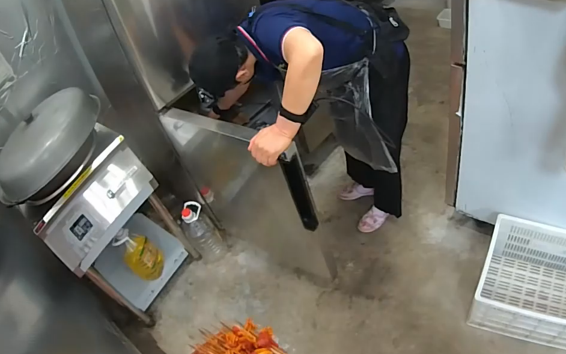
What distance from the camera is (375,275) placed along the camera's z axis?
1.588 m

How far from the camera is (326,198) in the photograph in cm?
175.2

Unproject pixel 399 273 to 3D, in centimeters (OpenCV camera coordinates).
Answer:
(51.1, 43.8, 156.2)

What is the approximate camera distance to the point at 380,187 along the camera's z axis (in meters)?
1.640

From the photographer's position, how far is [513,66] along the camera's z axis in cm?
87.5

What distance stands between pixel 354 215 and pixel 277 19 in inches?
41.86

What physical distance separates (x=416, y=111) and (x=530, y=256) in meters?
4.479

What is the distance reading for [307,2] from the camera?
103.9cm

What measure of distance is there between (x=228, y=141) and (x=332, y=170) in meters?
0.506

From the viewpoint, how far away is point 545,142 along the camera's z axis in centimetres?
98.4

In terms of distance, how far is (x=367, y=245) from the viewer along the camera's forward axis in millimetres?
1718

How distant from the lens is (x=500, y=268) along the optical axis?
4.390ft

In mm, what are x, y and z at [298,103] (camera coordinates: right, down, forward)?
(33, -171, 849)

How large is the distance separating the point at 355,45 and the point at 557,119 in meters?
0.682

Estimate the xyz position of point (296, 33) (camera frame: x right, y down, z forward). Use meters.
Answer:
(0.023, -0.340, 0.836)

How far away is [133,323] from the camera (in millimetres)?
1604

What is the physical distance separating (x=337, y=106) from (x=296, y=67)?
0.767 metres
